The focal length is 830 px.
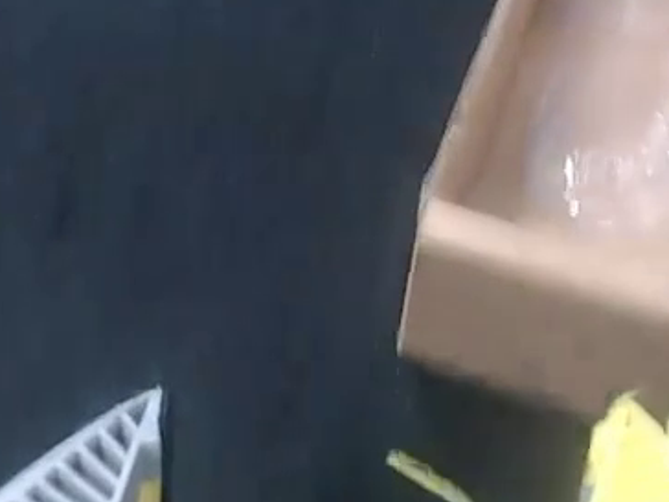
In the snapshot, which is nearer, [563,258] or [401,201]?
[563,258]

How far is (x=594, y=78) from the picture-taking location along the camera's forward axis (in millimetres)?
216

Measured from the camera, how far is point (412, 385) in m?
0.191

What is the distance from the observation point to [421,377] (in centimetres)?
19.2

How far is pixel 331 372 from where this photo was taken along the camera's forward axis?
192 millimetres

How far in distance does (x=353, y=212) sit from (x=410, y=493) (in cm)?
6.9

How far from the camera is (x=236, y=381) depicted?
191 mm

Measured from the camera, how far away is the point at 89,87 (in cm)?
22.7

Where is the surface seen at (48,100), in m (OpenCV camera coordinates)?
(-0.079, -0.042, 0.226)

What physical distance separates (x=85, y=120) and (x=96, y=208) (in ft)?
0.091

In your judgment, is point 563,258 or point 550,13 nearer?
point 563,258

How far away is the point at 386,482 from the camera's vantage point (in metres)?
0.180

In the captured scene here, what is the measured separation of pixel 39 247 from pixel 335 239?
0.246 ft

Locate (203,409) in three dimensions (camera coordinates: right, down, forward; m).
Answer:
(-0.030, 0.036, 0.188)

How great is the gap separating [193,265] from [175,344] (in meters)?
0.021

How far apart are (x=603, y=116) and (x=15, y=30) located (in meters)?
0.162

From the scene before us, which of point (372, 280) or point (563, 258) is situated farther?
point (372, 280)

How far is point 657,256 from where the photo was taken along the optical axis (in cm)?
19.4

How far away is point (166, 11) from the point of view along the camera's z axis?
0.238 meters

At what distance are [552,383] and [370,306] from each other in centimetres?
4.4

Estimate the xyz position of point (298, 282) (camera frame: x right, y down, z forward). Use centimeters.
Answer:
(-0.9, 0.8, 20.2)
